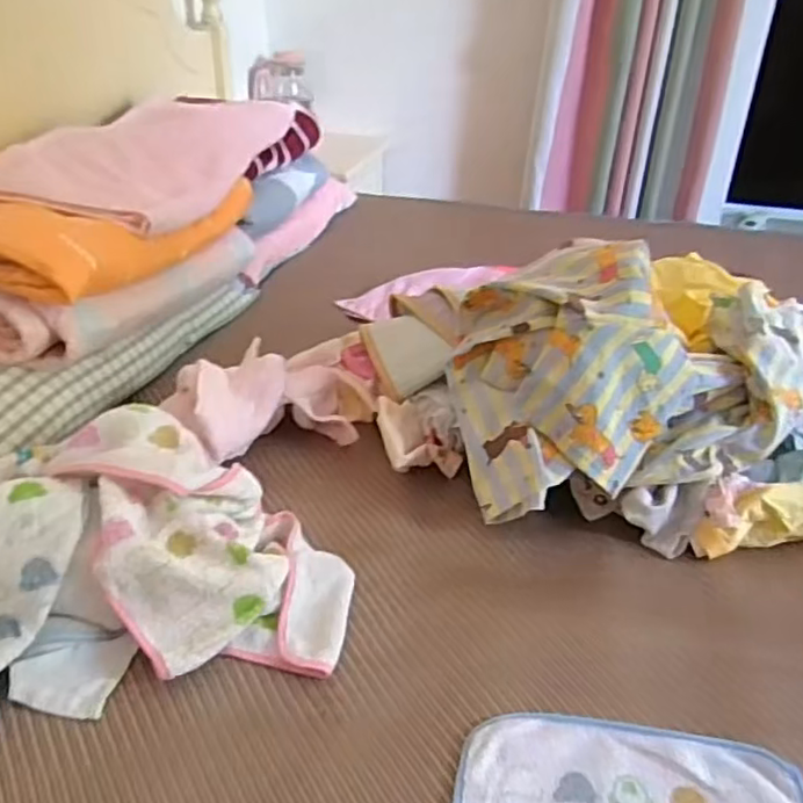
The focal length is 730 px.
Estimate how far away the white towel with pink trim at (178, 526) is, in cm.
66.5
